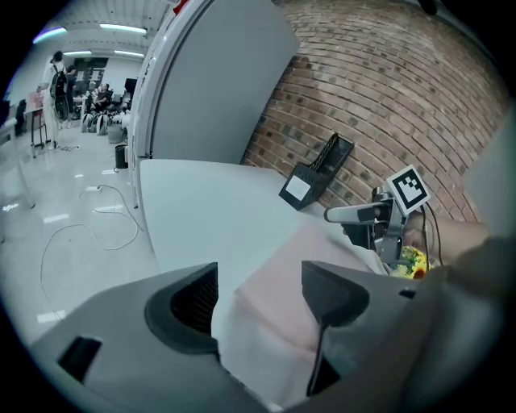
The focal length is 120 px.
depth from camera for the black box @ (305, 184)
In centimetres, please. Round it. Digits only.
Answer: 34
